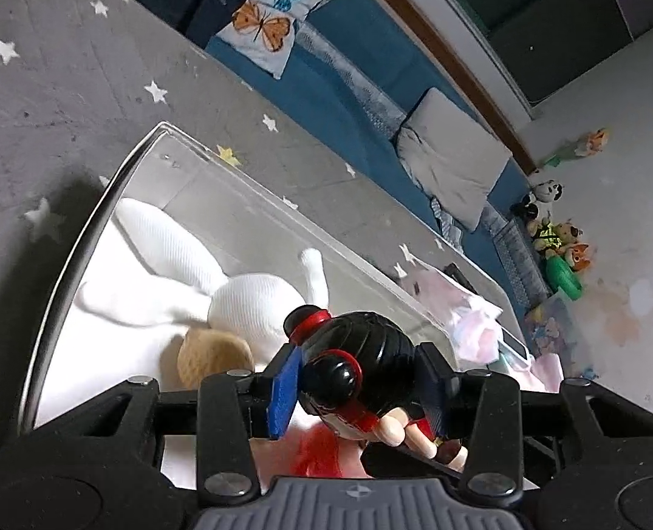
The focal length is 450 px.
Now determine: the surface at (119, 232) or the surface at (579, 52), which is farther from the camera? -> surface at (579, 52)
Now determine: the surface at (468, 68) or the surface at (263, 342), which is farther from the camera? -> surface at (468, 68)
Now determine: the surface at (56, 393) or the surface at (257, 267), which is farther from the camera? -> surface at (257, 267)
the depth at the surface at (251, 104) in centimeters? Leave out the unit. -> 45.6
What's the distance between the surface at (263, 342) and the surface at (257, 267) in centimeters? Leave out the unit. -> 6.5
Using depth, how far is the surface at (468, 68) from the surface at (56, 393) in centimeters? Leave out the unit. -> 256.8
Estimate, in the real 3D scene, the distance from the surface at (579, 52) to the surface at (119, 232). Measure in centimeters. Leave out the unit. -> 318.5
